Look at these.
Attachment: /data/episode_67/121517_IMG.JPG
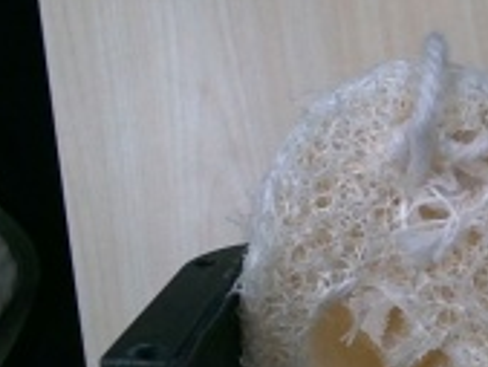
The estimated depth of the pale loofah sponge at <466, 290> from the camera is 7 cm.
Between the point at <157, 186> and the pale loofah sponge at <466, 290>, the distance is 23 cm.
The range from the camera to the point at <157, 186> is 29 cm.
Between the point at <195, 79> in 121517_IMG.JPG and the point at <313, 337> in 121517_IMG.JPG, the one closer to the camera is the point at <313, 337> in 121517_IMG.JPG.
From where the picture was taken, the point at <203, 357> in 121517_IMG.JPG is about 7 cm away.
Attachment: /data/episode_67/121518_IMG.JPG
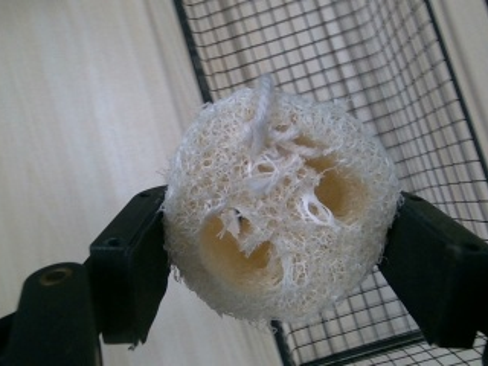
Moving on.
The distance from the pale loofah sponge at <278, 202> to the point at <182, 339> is 24 cm.
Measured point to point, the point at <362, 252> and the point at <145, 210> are 5 cm apart.
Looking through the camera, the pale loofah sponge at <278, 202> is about 7 cm away.
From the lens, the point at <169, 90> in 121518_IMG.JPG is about 28 cm away.
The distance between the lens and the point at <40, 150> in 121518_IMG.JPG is 29 cm.
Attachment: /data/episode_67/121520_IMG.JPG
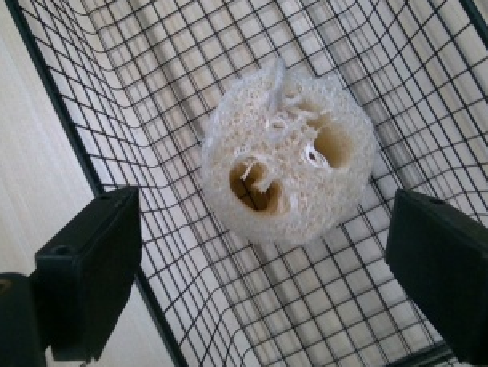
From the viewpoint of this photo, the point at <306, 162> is 12 cm away.
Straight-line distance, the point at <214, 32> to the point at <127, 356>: 20 cm.
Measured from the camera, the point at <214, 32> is 20 cm away.
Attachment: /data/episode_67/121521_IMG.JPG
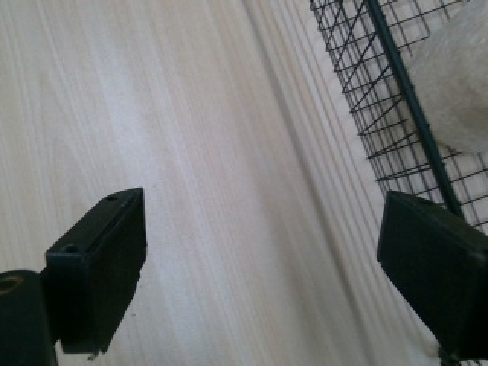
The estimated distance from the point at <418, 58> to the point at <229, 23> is 11 cm.
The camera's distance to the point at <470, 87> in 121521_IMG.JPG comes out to 13 cm.
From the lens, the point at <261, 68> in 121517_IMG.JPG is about 28 cm away.
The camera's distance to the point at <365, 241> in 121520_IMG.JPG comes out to 20 cm.
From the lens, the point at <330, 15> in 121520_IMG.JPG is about 20 cm away.
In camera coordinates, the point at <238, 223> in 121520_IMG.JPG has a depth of 12 cm.
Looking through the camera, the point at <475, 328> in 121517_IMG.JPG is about 7 cm away.
